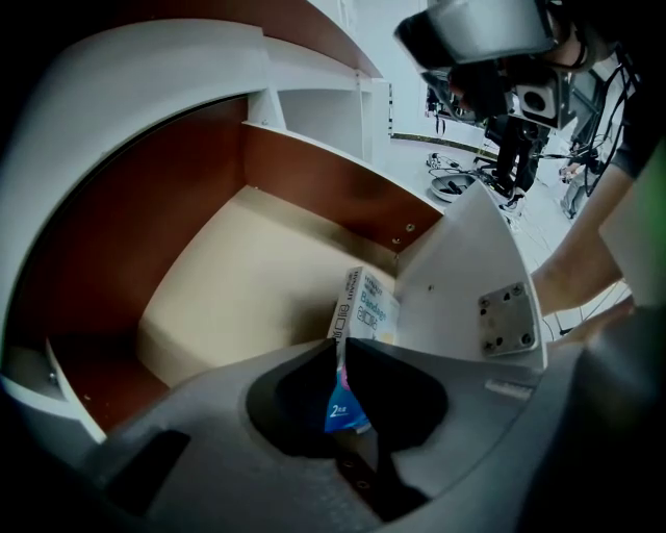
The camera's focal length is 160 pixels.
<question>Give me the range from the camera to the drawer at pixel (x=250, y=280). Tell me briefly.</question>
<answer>Roughly 164 mm from the viewpoint.</answer>
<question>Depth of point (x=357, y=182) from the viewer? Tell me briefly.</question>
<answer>It's 172 mm away.</answer>
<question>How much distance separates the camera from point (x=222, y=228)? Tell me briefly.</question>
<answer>It's about 175 mm away.</answer>
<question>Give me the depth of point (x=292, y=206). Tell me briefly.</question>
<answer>About 226 mm.</answer>
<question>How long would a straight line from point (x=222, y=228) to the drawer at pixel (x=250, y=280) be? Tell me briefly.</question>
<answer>About 83 mm.</answer>
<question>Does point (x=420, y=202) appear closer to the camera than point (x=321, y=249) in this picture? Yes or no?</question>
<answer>Yes.</answer>
